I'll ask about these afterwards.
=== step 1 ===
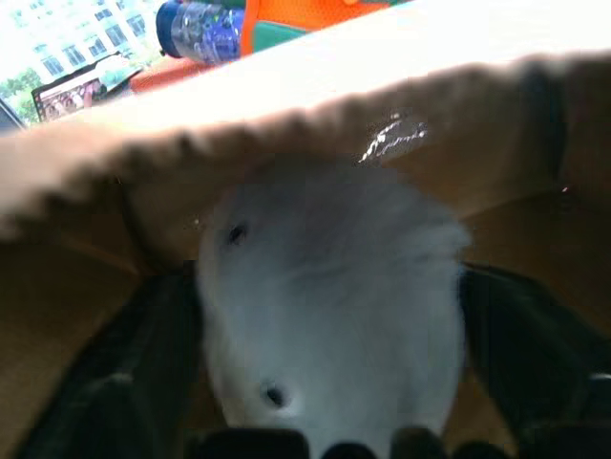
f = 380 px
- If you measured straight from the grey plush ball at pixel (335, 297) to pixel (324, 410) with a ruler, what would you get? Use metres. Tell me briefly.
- I'd say 0.024 m.
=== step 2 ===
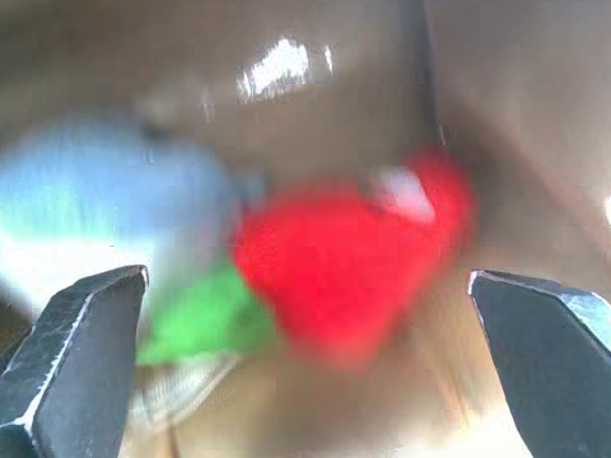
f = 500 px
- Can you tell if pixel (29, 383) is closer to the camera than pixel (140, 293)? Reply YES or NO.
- YES.
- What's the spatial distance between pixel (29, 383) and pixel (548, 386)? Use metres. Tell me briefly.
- They're about 0.078 m apart.
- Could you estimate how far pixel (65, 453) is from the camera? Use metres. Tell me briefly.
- It's roughly 0.064 m from the lens.
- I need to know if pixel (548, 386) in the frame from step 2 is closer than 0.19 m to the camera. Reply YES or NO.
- YES.
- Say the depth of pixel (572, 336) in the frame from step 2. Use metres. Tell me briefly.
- The camera is 0.079 m from pixel (572, 336) in the frame from step 2.
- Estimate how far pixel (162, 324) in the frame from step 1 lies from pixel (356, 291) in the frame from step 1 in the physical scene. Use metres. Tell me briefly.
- Roughly 0.040 m in a straight line.
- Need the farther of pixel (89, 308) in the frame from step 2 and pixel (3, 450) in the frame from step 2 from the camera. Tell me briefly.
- That would be pixel (89, 308) in the frame from step 2.
